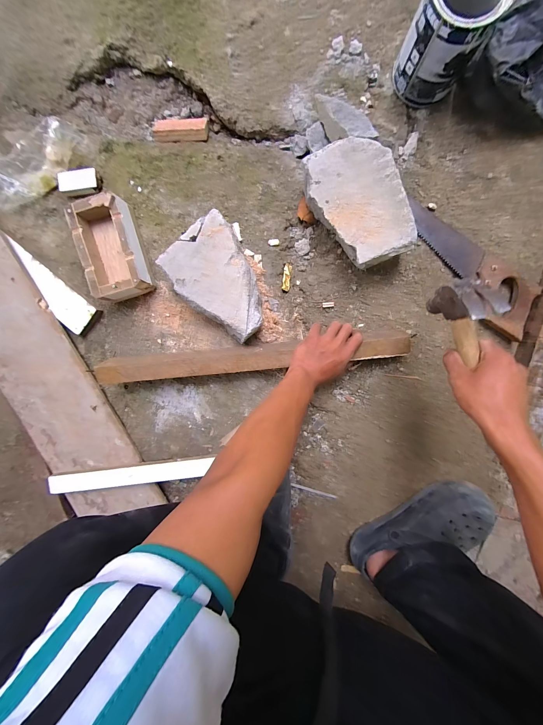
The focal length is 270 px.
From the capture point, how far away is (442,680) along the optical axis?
0.313m

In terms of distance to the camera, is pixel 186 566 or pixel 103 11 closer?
pixel 186 566

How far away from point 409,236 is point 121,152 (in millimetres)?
562

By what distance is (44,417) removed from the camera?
0.534 meters

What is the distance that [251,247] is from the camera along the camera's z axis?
51.2 centimetres

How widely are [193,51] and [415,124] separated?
436 millimetres

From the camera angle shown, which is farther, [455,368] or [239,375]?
[239,375]

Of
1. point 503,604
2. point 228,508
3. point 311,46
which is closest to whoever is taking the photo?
point 228,508

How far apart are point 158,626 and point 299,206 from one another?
0.575m

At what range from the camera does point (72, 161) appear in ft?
1.713

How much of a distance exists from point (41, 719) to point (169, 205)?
0.614 metres

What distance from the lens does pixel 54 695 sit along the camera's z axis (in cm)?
10.7

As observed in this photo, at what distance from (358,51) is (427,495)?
0.827 metres

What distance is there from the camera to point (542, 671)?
311 mm

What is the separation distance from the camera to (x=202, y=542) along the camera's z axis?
180 mm

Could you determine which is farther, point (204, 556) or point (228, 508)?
point (228, 508)

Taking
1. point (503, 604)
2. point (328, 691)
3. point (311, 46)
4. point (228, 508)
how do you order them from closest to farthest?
point (228, 508) < point (328, 691) < point (503, 604) < point (311, 46)

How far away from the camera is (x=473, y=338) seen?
33.9 centimetres

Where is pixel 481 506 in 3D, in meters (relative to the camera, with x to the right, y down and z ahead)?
(0.363, 0.249, 0.460)

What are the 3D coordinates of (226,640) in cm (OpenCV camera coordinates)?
(-2.6, 16.0, 15.3)

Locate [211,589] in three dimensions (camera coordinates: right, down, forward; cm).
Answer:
(-3.6, 13.8, 16.1)

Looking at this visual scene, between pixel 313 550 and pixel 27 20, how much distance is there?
3.987 ft

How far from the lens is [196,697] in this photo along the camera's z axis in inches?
4.97
